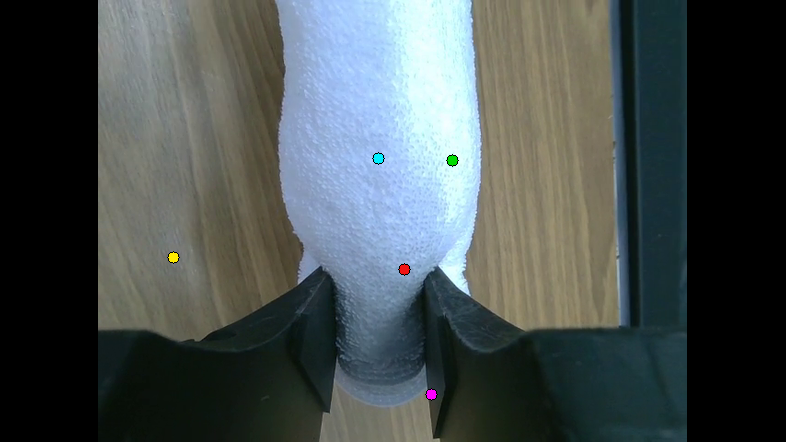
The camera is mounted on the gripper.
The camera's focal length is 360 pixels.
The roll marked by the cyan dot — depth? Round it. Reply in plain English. Looks like 10 cm.
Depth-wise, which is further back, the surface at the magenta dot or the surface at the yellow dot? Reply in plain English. Farther: the surface at the yellow dot
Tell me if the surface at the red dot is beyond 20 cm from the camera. no
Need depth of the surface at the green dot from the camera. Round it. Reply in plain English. Close to 11 cm.
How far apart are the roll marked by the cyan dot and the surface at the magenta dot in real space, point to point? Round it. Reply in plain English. About 7 cm.
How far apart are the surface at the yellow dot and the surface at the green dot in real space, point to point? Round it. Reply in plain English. Approximately 11 cm.
